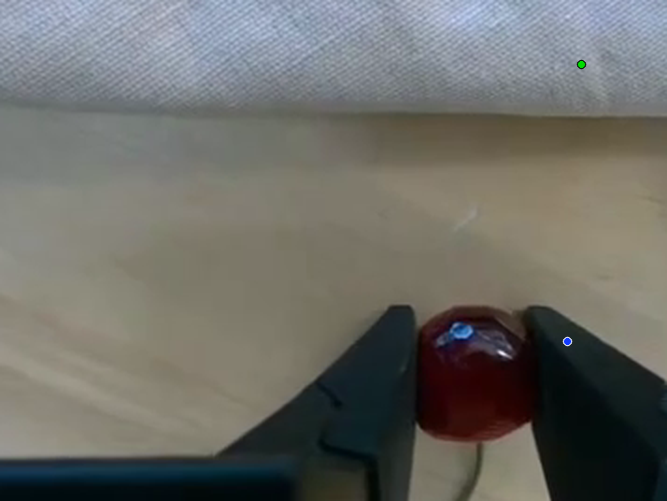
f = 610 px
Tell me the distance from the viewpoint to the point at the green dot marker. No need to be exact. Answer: ~8 cm
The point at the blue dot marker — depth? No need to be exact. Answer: ~9 cm
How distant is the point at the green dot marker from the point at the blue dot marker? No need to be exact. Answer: ~4 cm
